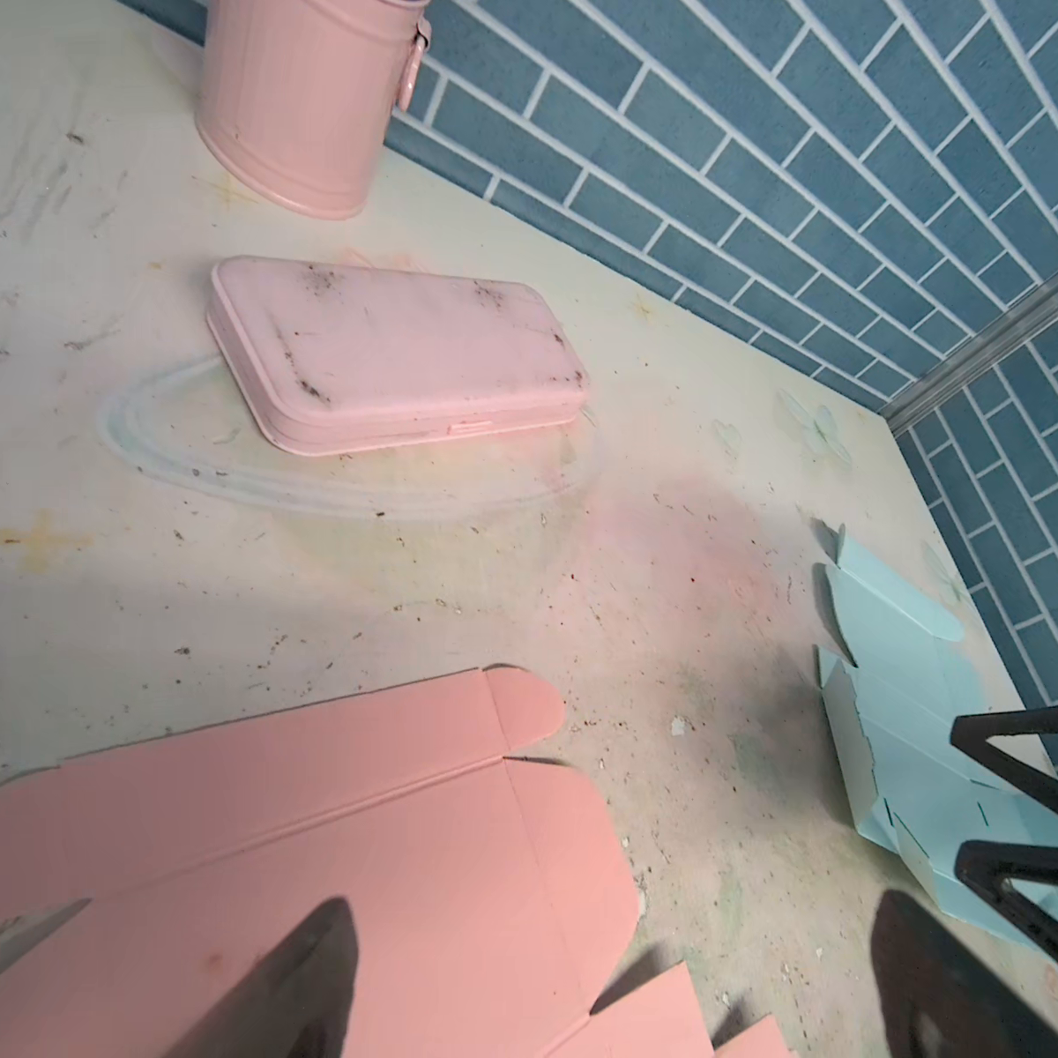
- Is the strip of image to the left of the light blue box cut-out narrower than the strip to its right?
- no
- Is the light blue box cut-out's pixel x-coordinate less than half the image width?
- no
